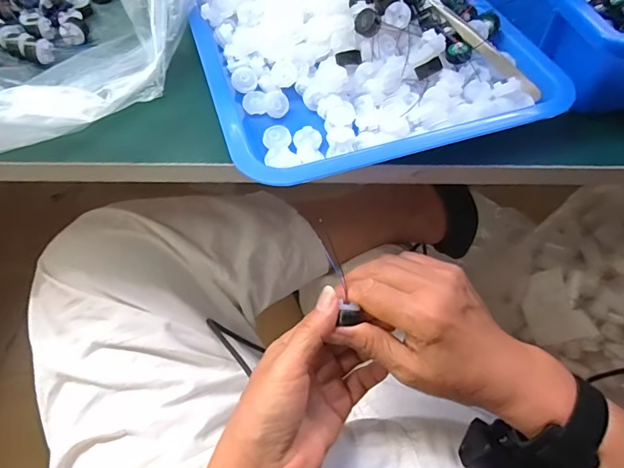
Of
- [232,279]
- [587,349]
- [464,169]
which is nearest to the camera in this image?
[464,169]

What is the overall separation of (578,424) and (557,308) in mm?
374

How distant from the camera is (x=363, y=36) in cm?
36.8

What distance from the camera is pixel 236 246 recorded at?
477mm

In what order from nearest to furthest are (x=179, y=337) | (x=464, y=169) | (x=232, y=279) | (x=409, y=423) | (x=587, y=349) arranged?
1. (x=464, y=169)
2. (x=409, y=423)
3. (x=179, y=337)
4. (x=232, y=279)
5. (x=587, y=349)

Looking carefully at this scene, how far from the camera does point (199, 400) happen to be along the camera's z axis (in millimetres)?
403

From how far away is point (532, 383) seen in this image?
29.3cm

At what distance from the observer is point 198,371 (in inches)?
16.53

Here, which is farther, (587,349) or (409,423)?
(587,349)

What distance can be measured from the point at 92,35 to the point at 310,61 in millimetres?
215

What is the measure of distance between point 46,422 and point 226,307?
18.4 centimetres

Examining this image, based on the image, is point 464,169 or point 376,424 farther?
point 376,424

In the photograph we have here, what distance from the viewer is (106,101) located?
30.8 centimetres

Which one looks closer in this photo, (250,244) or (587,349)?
(250,244)

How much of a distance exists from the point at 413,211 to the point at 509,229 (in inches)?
8.15

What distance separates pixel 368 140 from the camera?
0.327 meters

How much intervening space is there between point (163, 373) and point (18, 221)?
1024mm

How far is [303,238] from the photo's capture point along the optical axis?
51.3 centimetres

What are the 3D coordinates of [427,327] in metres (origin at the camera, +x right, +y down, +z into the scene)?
(0.071, 0.056, 0.281)

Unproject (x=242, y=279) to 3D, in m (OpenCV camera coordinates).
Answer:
(-0.071, 0.046, 0.472)

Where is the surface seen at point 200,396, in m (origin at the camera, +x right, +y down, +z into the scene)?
(-0.095, 0.139, 0.405)

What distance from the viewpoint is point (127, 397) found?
396mm
